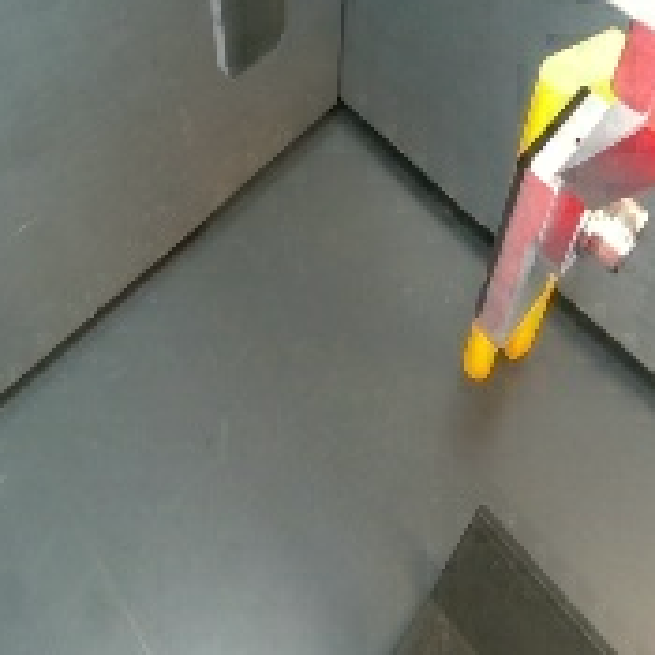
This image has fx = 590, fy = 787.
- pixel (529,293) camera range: 11.9 cm
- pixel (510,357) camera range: 32.6 cm
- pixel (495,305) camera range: 12.4 cm
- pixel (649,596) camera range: 27.5 cm
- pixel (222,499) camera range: 29.5 cm
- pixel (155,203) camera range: 34.3 cm
